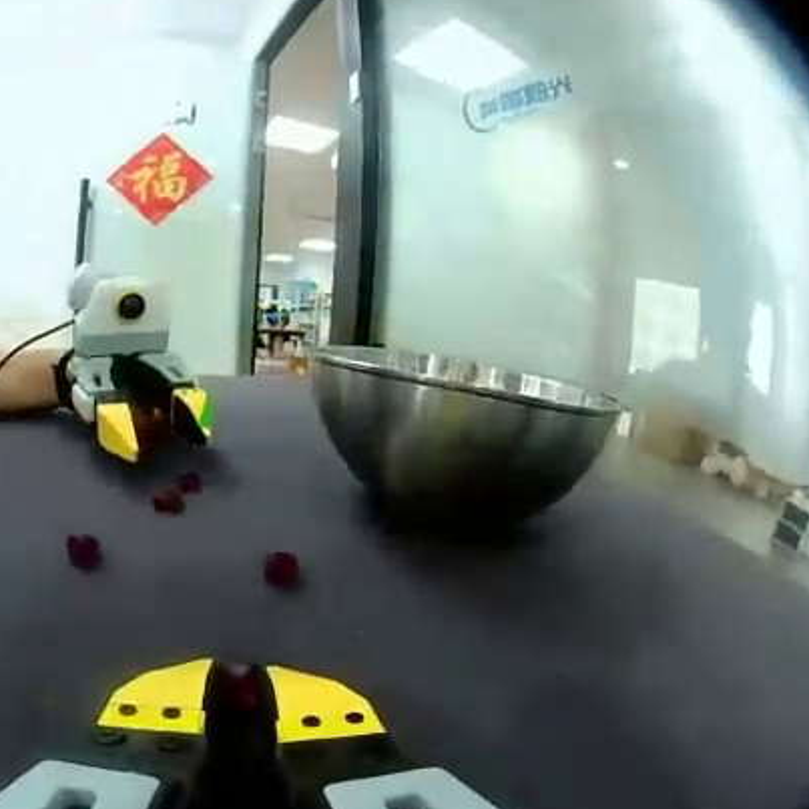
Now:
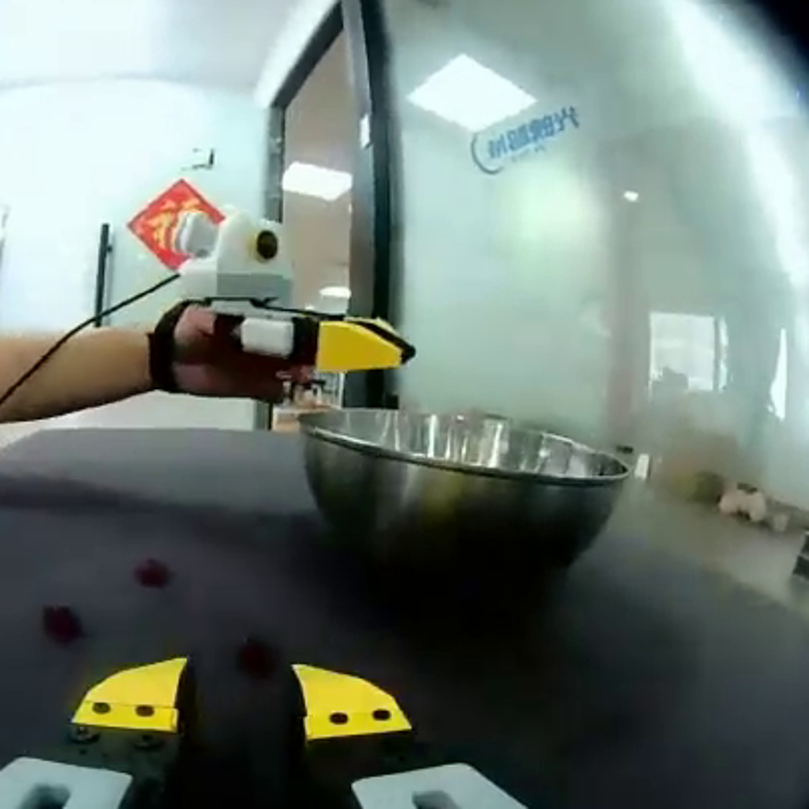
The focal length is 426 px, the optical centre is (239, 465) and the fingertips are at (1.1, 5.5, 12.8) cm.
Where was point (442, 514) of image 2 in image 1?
[450, 434]
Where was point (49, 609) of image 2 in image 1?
[73, 537]
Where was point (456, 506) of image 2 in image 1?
[463, 427]
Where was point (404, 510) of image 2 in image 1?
[415, 430]
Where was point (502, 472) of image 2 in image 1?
[506, 395]
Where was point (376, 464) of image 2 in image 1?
[388, 386]
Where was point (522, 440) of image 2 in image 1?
[518, 380]
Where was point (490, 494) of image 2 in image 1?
[494, 416]
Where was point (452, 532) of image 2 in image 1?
[460, 451]
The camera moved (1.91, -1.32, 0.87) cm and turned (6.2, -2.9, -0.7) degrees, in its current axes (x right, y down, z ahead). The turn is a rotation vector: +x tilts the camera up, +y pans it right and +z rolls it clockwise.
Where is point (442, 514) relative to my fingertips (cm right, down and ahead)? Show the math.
In image 1: (450, 434)
Lens distortion: too large to triangulate
Estimated depth ≈ 15.1 cm
Right of the camera ≈ 7.9 cm
Down from the camera ≈ 1.9 cm
From the fingertips = (right, down, depth) − fingertips = (7.9, 1.9, 15.1) − (1.1, 5.5, 12.8) = (6.8, -3.6, 2.3) cm
Between the fingers? no
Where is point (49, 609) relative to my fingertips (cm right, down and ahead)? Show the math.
In image 1: (73, 537)
Lens distortion: too large to triangulate
Estimated depth ≈ 16.9 cm
Right of the camera ≈ -8.6 cm
Down from the camera ≈ 6.5 cm
From the fingertips = (right, down, depth) − fingertips = (-8.6, 6.5, 16.9) − (1.1, 5.5, 12.8) = (-9.7, 1.0, 4.1) cm
Between the fingers? no
